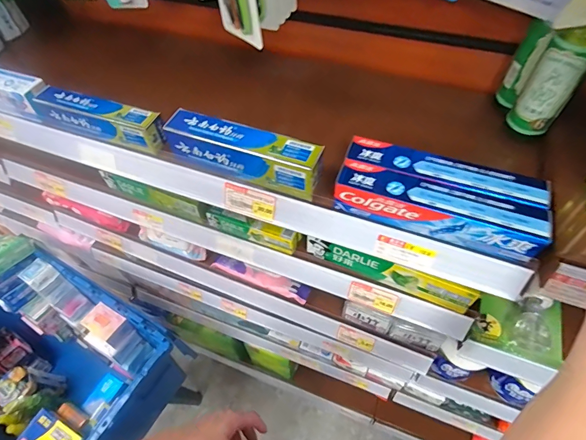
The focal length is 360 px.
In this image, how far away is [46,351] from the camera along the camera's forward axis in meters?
1.153

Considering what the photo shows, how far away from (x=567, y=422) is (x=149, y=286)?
3.992 feet

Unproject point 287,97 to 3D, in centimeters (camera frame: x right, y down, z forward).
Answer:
(-1.1, -24.9, 72.6)

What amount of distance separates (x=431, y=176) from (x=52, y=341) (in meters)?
1.313

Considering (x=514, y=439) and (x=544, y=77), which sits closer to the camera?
(x=514, y=439)

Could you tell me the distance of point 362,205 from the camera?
1.277 ft

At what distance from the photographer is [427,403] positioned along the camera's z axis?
1.029 metres

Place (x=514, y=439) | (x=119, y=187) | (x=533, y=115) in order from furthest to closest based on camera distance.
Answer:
(x=119, y=187)
(x=533, y=115)
(x=514, y=439)

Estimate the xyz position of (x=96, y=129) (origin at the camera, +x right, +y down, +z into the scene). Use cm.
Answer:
(-27.5, -12.7, 49.5)

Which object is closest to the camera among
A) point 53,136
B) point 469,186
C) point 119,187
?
point 469,186

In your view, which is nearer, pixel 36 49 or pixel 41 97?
pixel 41 97

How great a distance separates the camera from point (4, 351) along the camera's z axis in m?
1.042

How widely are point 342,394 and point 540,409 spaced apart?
4.023 feet

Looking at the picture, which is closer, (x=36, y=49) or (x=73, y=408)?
(x=36, y=49)

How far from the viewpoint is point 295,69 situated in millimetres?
677

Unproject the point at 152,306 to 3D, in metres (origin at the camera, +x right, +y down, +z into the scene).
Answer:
(-0.533, 0.327, 1.348)

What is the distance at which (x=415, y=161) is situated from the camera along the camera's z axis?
0.393 meters

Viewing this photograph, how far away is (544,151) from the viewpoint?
1.493 feet

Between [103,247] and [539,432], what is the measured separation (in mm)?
1068

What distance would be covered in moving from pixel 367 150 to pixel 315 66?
13.50 inches

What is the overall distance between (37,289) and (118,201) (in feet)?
1.790

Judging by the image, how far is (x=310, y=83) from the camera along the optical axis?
2.301ft

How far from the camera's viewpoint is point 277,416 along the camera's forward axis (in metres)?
1.496
